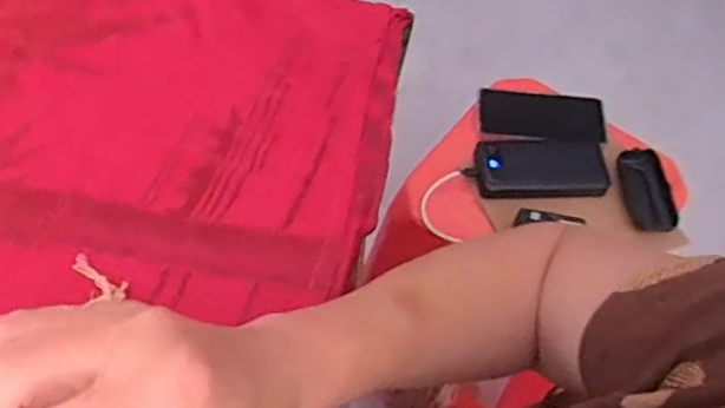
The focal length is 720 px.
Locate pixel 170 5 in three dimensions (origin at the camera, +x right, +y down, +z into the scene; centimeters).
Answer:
(-14.0, -14.5, 52.1)

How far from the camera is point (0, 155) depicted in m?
0.452

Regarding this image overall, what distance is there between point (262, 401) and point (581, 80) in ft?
6.295

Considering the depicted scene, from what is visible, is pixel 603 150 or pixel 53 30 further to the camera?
pixel 603 150

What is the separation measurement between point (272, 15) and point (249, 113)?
8.7 cm

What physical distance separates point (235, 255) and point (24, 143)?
0.527 feet

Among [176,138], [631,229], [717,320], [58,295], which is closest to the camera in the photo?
[717,320]

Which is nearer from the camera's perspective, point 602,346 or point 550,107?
point 602,346

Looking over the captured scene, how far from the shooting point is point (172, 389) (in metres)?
0.233

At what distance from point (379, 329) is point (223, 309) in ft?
0.370

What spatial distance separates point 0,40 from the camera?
501 millimetres

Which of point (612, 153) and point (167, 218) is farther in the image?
point (612, 153)

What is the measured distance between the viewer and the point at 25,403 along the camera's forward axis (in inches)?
9.04

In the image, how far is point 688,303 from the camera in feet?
1.001

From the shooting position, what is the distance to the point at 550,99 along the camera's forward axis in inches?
37.08

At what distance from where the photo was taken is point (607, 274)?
37.7 cm

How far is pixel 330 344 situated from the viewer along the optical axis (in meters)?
0.316

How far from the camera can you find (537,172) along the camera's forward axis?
85.9 centimetres

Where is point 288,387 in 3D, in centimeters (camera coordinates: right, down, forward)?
(-3.0, 7.4, 28.9)

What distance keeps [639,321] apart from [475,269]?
9.4 centimetres

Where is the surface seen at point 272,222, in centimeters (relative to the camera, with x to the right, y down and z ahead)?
(-5.6, 1.1, 44.2)

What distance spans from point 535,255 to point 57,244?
0.278m

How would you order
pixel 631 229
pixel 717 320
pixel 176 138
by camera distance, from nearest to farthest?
pixel 717 320
pixel 176 138
pixel 631 229
